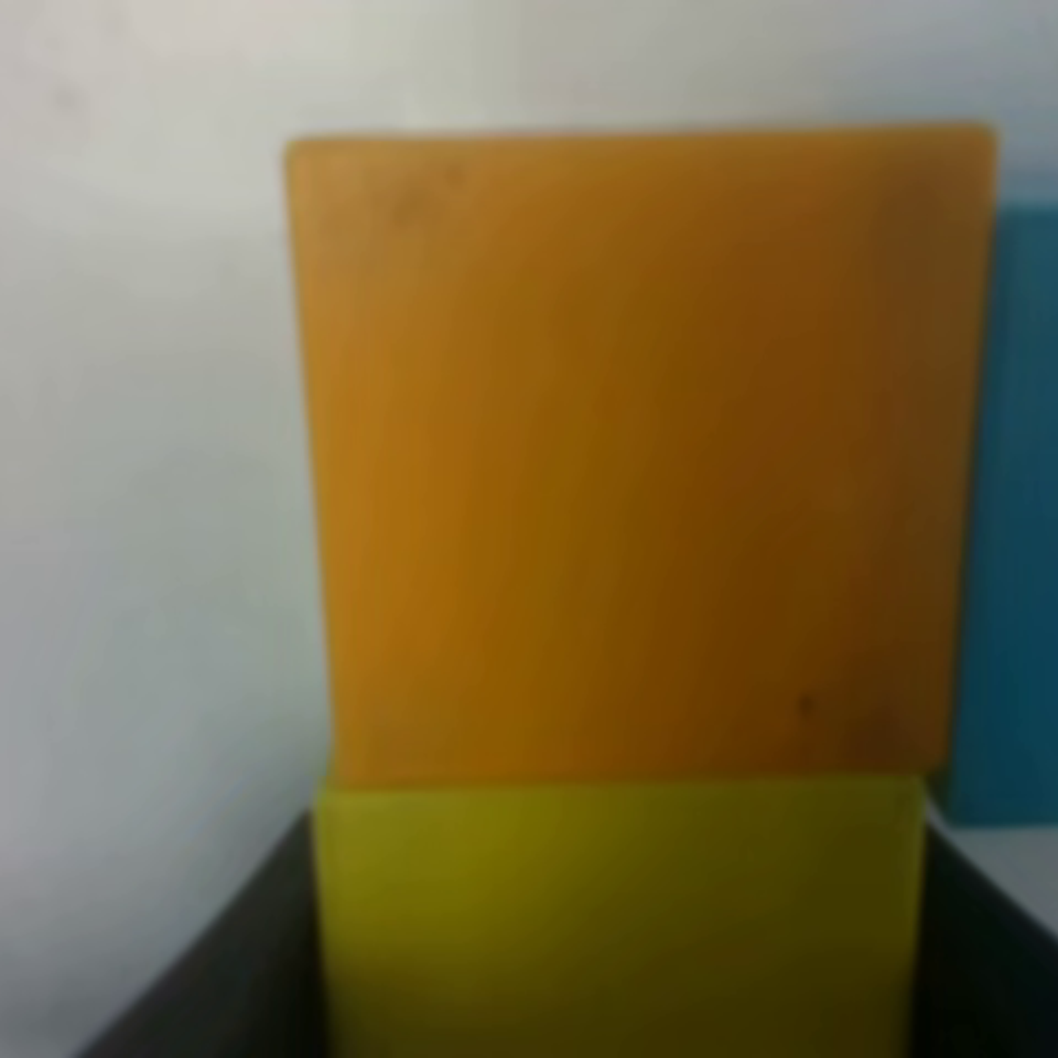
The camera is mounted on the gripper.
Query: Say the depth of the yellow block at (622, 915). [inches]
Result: 4.3
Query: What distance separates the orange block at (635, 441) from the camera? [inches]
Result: 3.8
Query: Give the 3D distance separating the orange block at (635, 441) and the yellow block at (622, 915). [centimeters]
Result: 4.0
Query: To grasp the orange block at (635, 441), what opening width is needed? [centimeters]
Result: 4.7
